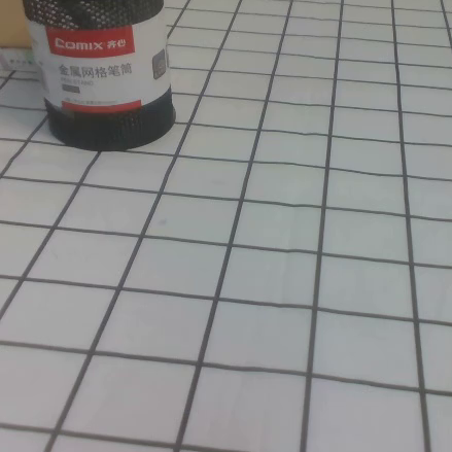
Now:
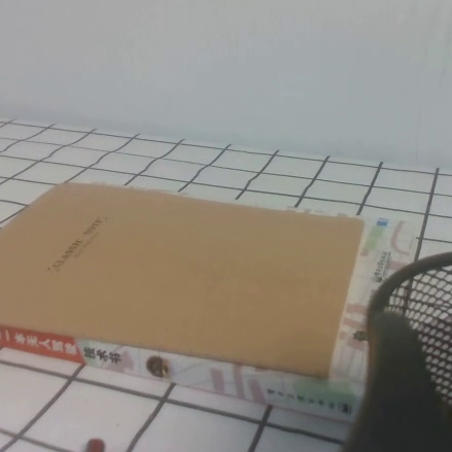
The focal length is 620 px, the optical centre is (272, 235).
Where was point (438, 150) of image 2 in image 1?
out of view
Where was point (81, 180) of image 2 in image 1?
out of view
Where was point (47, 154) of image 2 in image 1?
out of view
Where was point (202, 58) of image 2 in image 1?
out of view
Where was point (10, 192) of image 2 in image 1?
out of view
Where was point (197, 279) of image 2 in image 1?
out of view
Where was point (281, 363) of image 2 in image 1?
[16, 44]
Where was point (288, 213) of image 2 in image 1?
out of view
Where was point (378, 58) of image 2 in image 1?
out of view
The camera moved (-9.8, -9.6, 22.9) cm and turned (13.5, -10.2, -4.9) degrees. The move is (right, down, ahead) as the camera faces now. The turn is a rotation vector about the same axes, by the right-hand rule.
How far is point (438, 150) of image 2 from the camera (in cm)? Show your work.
Same point in image 1: out of view, so can't triangulate
Depth ≈ 54.1 cm
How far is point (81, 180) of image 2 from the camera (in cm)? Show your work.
Same point in image 1: out of view, so can't triangulate
Depth ≈ 52.3 cm
